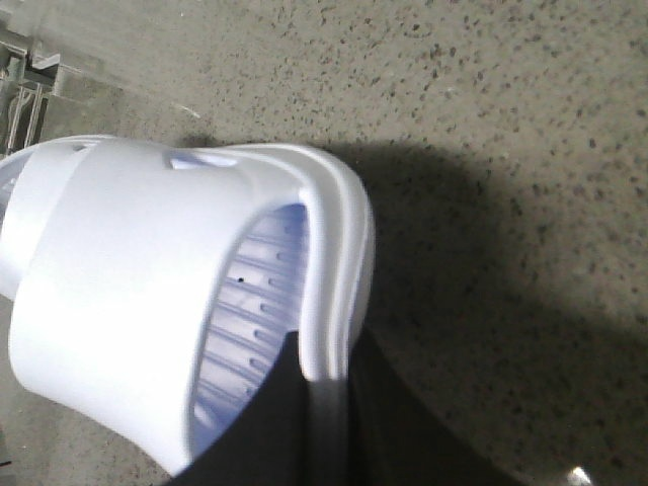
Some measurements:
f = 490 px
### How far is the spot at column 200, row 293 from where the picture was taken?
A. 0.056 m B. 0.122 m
B.

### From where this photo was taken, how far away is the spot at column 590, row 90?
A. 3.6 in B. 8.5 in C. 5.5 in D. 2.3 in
C.

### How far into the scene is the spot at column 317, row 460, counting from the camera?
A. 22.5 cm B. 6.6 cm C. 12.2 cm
B.

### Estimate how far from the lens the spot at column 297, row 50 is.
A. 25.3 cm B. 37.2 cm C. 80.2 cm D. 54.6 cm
A.

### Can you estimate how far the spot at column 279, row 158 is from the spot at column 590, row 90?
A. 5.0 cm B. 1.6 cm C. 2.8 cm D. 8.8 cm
D.

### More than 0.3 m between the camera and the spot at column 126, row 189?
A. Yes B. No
B.

